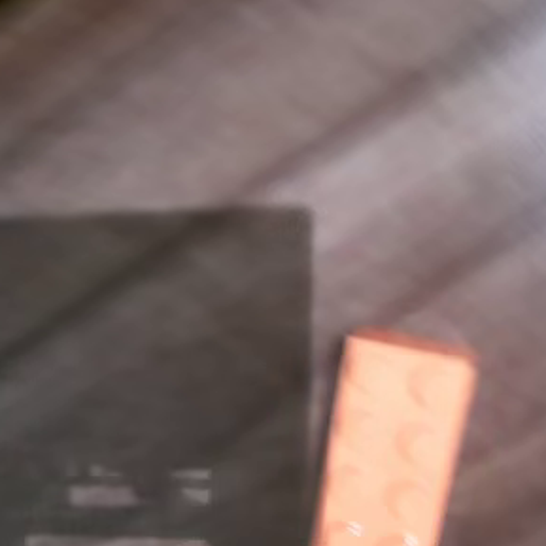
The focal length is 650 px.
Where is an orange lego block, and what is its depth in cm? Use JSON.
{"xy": [407, 390], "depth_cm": 8.5}
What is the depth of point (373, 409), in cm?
8.6
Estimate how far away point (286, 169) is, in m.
0.09
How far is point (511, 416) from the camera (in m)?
0.09
